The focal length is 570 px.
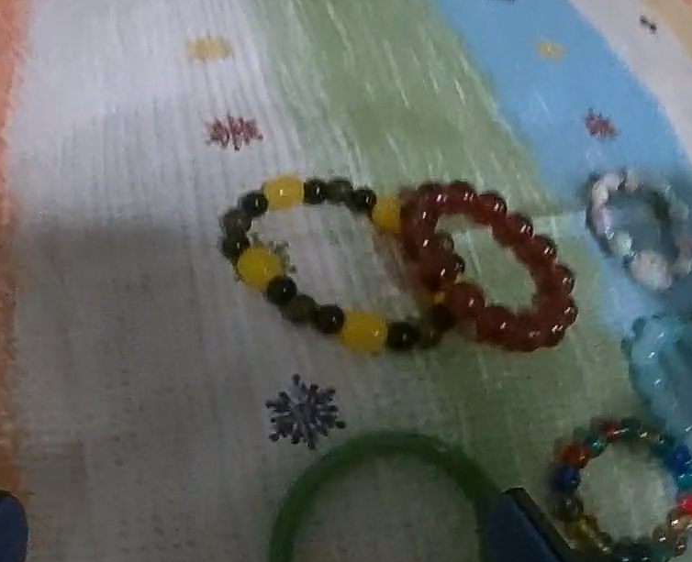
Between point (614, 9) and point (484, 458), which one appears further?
point (614, 9)

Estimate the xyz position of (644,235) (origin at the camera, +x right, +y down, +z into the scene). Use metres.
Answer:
(0.140, -0.024, 0.236)

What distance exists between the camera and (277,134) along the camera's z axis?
221mm

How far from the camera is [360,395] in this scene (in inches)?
6.71

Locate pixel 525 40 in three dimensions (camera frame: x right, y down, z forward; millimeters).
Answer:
(109, -141, 300)

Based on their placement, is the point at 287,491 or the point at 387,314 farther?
the point at 387,314

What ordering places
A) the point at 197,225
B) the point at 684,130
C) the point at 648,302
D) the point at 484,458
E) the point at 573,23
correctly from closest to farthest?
the point at 484,458 → the point at 197,225 → the point at 648,302 → the point at 684,130 → the point at 573,23

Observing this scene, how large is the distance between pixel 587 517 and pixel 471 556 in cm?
4.6

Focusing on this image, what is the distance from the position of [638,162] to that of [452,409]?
0.18 metres

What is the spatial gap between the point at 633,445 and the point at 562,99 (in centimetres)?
18.1

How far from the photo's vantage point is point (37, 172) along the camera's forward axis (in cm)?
19.1

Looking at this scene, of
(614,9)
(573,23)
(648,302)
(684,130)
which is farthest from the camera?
(614,9)

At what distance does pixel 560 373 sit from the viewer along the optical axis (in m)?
0.19

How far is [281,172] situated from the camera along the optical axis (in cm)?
21.1

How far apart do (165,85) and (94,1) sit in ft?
0.29

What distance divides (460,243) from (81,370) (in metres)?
0.14

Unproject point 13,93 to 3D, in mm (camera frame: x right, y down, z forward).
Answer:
(-143, -88, 210)

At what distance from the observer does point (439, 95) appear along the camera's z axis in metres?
0.26

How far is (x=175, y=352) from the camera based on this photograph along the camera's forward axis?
16.6 centimetres

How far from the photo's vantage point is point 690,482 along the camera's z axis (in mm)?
177

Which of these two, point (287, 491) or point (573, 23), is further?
point (573, 23)

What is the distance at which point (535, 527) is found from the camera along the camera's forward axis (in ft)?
0.30

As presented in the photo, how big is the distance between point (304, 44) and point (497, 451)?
7.85 inches
